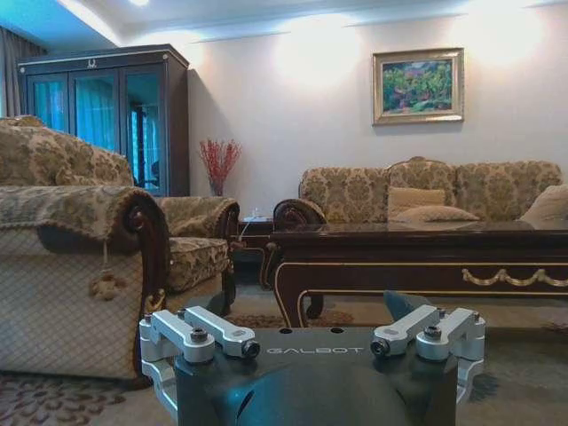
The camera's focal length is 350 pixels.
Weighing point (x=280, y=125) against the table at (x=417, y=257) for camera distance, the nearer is the table at (x=417, y=257).
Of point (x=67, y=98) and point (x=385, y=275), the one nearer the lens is point (x=385, y=275).
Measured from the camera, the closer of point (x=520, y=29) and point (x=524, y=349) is point (x=524, y=349).
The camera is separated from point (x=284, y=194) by 3.33 m.
